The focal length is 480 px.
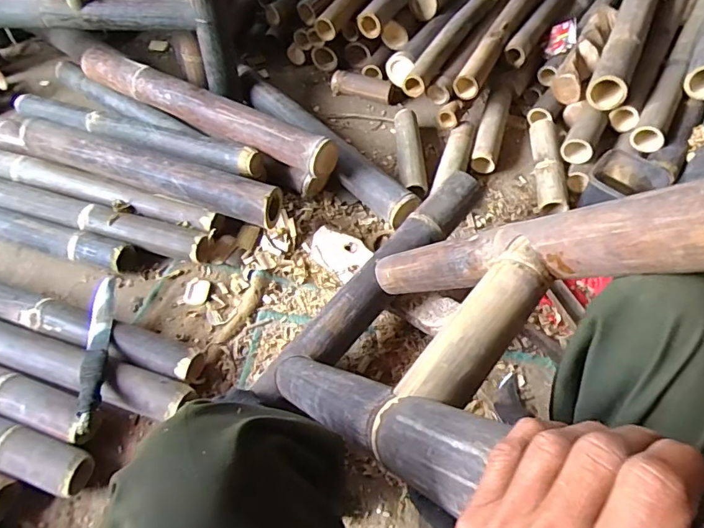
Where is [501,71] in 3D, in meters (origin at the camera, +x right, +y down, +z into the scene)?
(0.333, -0.432, 1.082)

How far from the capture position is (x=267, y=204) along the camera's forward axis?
32.09 inches

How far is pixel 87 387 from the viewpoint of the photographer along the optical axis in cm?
66.2

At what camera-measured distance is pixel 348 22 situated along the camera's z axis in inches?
45.27

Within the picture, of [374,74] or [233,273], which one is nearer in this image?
[233,273]

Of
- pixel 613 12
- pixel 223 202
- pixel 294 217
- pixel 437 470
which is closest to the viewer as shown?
pixel 437 470

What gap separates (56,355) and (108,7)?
68.7 centimetres

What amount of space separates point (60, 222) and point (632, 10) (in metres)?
1.26

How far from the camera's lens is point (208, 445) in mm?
247

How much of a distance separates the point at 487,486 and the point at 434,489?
0.08 metres

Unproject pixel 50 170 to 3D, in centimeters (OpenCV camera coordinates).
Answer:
(-59.9, -18.6, 92.5)

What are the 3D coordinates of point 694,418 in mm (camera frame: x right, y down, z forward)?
(230, 104, 330)

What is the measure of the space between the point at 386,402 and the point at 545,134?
2.694ft

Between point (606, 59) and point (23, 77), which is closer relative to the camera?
point (606, 59)

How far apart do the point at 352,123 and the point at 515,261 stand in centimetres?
76.0

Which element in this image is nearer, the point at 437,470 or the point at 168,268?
the point at 437,470

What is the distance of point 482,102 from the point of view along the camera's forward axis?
3.714ft

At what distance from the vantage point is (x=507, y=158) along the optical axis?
41.31 inches

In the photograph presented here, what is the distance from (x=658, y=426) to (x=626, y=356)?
0.05 meters

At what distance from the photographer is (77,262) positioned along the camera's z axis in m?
0.86

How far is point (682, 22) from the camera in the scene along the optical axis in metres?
1.18

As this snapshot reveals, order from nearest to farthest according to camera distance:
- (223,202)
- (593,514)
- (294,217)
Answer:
(593,514), (223,202), (294,217)

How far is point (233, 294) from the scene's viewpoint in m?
0.84
